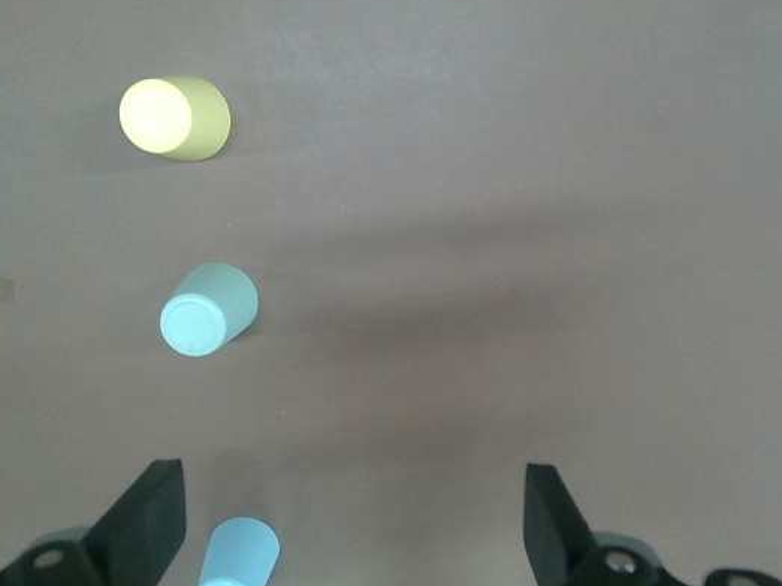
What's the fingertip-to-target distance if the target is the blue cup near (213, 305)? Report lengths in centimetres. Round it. 35 centimetres
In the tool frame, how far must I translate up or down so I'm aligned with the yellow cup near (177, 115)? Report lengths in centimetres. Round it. 14 centimetres up
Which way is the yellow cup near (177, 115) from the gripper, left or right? left
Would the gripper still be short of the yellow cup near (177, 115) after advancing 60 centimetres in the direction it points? no
